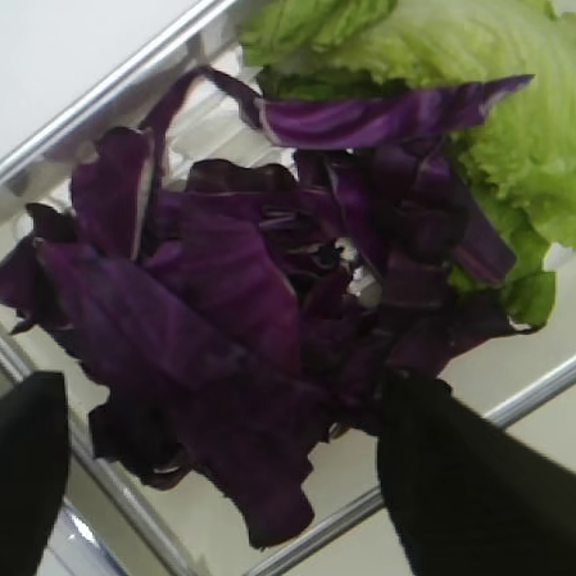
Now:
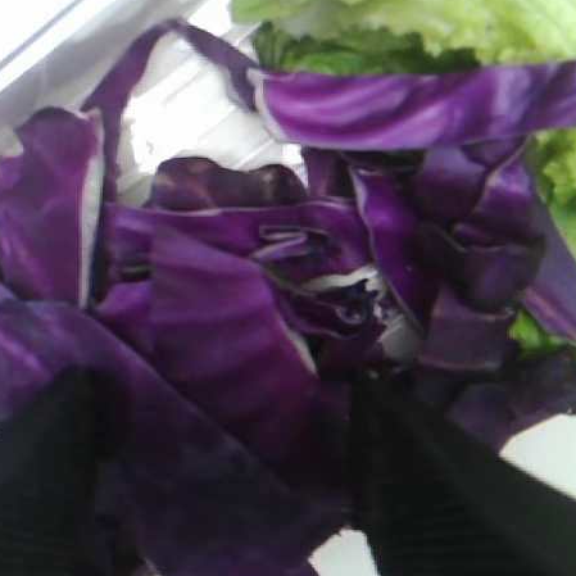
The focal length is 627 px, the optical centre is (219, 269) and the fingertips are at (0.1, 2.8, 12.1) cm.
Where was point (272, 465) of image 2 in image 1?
[269, 361]
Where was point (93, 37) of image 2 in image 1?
[148, 80]
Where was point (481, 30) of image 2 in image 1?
[409, 66]
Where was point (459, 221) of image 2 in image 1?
[404, 198]
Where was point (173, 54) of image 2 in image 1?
[203, 90]
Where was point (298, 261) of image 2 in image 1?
[291, 232]
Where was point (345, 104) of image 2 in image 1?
[321, 119]
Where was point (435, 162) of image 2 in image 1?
[383, 156]
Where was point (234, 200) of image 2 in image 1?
[244, 188]
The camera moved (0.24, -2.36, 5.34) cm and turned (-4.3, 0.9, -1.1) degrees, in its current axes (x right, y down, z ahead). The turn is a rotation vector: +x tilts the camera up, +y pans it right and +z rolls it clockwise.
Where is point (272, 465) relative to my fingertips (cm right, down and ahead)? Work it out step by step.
In image 1: (269, 361)
Lens distortion: small
Corrected for the turn = (269, 361) rotated by (4.3, -0.9, 1.1) degrees = (257, 314)
Disparity in y = 314 - 465 = -151 px
Pixels from centre = 314 - 269 = 45 px
Depth = (focal length * move down - pixels from centre * move ahead) / disparity = (627 * (-2.36) - 45 * 5.34) / (-151) = (-1479.72 - 240.3) / (-151) = -1720.02 / (-151) = 11.4 cm
Right of the camera = (x - centre x) * depth / focal length = (272 - 219) * 11.4 / 627 = 1.0 cm
Down from the camera = (y - centre y) * depth / focal length = (465 - 269) * 11.4 / 627 = 3.6 cm
From the fingertips = (right, down, depth) - fingertips = (1.0, 3.6, 11.4) - (0.1, 2.8, 12.1) = (0.9, 0.8, -0.7) cm
Would closing now pinch that exact spot? yes
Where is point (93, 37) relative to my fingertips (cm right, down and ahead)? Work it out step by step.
In image 1: (148, 80)
Lens distortion: small
Corrected for the turn = (148, 80) rotated by (4.3, -0.9, 1.1) degrees = (140, 25)
Disparity in x = 140 - 93 = 47 px
Pixels from centre = 140 - 219 = -79 px
Depth = (focal length * move right - pixels from centre * move ahead) / disparity = (627 * 0.24 - (-79) * 5.34) / 47 = (150.48 - (-421.86)) / 47 = 572.34 / 47 = 12.2 cm
Right of the camera = (x - centre x) * depth / focal length = (93 - 219) * 12.2 / 627 = -2.5 cm
Down from the camera = (y - centre y) * depth / focal length = (37 - 269) * 12.2 / 627 = -4.5 cm
From the fingertips = (right, down, depth) - fingertips = (-2.5, -4.5, 12.2) - (0.1, 2.8, 12.1) = (-2.6, -7.3, 0.1) cm
Would closing now pinch that exact spot? no
